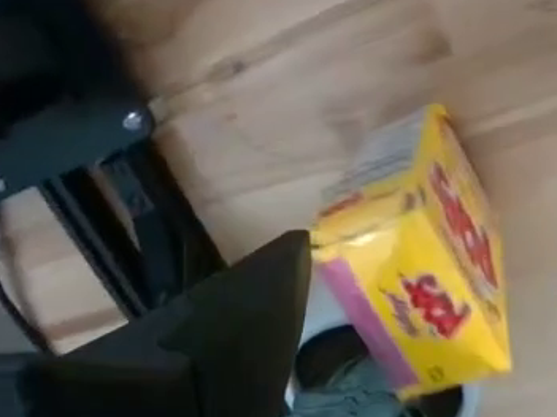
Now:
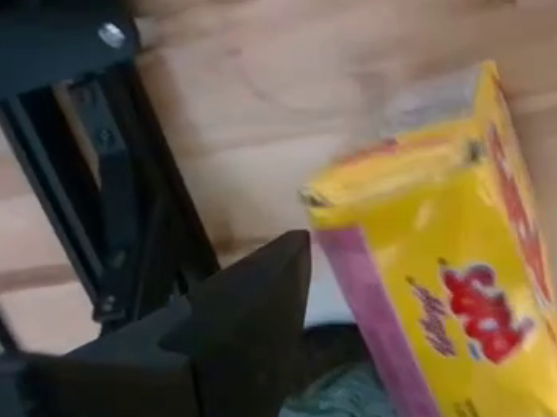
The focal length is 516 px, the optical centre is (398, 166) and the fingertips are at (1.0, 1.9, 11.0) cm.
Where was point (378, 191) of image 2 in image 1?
[352, 233]
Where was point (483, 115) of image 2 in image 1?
[426, 158]
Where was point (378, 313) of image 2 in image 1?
[365, 314]
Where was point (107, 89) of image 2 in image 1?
[131, 160]
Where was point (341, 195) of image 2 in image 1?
[328, 238]
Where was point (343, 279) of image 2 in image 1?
[339, 295]
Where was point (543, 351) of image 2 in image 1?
[481, 325]
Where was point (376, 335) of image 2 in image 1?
[366, 329]
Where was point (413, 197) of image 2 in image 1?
[376, 234]
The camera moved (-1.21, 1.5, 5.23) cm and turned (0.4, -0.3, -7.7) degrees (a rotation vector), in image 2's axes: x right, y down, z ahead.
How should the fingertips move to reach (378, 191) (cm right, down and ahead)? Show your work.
In image 1: (352, 233)
Lens distortion: small
Corrected for the turn = (352, 233) rotated by (-0.4, 0.3, 7.7) degrees = (346, 230)
Disparity in y = 230 - 191 = 39 px
Pixels from centre = 230 - 166 = 64 px
Depth = (focal length · move down - pixels from centre · move ahead) / disparity = (516 · 1.5 - 64 · 5.23) / 39 = (774 - 334.72) / 39 = 439.28 / 39 = 11.3 cm
Right of the camera = (x - centre x) · depth / focal length = (378 - 398) · 11.3 / 516 = -0.4 cm
Down from the camera = (y - centre y) · depth / focal length = (191 - 166) · 11.3 / 516 = 0.5 cm
From the fingertips = (right, down, depth) - fingertips = (-0.4, 0.5, 11.3) - (1.0, 1.9, 11.0) = (-1.4, -1.4, 0.3) cm
Between the fingers? maybe
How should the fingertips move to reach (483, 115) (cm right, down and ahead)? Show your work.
In image 1: (426, 158)
Lens distortion: small
Corrected for the turn = (426, 158) rotated by (-0.4, 0.3, 7.7) degrees = (429, 166)
Disparity in x = 429 - 483 = -54 px
Pixels from centre = 429 - 398 = 31 px
Depth = (focal length · move right - pixels from centre · move ahead) / disparity = (516 · (-1.21) - 31 · 5.23) / (-54) = (-624.36 - 162.13) / (-54) = -786.49 / (-54) = 14.6 cm
Right of the camera = (x - centre x) · depth / focal length = (483 - 398) · 14.6 / 516 = 2.4 cm
Down from the camera = (y - centre y) · depth / focal length = (115 - 166) · 14.6 / 516 = -1.4 cm
From the fingertips = (right, down, depth) - fingertips = (2.4, -1.4, 14.6) - (1.0, 1.9, 11.0) = (1.4, -3.3, 3.6) cm
Between the fingers? no
